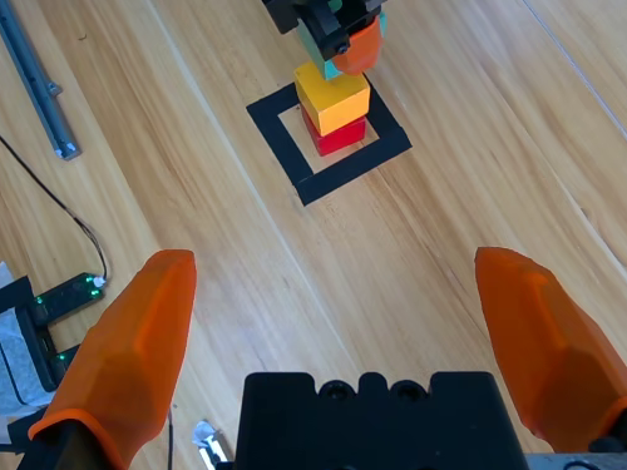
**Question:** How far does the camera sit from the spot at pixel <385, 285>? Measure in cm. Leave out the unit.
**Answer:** 38.7

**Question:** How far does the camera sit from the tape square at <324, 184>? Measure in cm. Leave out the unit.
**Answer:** 40.5

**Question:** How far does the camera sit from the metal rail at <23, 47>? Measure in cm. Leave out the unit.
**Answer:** 43.2

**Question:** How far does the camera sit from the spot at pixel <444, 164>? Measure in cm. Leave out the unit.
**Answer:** 40.2

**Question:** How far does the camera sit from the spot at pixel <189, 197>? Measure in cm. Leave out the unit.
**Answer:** 41.0

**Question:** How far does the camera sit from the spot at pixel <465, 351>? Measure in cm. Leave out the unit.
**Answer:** 37.4

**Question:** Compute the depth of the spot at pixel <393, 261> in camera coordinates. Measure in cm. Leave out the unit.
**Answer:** 39.0

